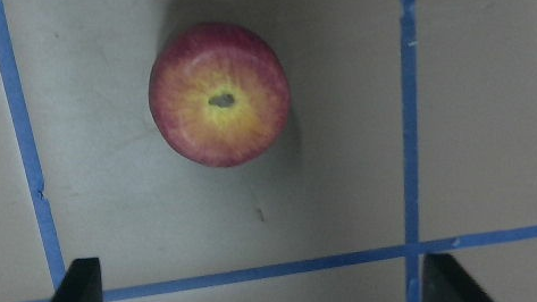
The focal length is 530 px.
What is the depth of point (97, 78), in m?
0.313
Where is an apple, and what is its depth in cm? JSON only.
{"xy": [218, 82], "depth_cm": 25.5}
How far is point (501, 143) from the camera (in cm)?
34.8
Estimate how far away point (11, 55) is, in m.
0.305
